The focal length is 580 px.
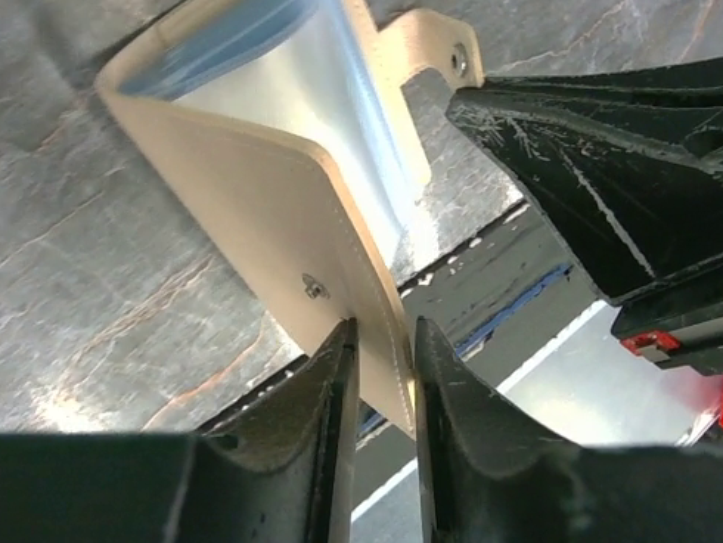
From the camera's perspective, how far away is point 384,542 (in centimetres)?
35.3

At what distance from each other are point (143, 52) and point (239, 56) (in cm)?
2.5

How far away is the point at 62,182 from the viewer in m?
0.157

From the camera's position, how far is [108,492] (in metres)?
0.033

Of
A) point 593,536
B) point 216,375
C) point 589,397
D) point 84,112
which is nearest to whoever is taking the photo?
point 593,536

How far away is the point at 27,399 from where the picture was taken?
0.592 ft

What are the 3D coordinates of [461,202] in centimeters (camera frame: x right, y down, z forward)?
(4.5, -3.1, 25.6)

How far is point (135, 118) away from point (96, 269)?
5.0 centimetres

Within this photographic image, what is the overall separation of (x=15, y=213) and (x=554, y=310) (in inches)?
11.23

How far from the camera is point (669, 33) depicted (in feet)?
0.958

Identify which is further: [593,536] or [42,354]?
[42,354]

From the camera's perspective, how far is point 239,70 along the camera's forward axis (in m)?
0.155

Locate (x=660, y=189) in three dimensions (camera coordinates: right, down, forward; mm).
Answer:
(78, -21, 145)

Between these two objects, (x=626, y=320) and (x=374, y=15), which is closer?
(x=626, y=320)

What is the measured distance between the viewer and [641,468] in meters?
0.032

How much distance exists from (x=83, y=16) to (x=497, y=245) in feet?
0.673

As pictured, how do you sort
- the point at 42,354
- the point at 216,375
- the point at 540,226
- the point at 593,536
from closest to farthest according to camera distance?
the point at 593,536
the point at 42,354
the point at 216,375
the point at 540,226

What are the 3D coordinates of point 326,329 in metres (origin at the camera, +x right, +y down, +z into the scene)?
(-0.010, 0.016, 0.165)

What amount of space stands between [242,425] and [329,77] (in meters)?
0.120

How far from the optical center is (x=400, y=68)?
0.664 feet

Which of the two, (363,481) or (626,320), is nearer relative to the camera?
(626,320)

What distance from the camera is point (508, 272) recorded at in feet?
0.994
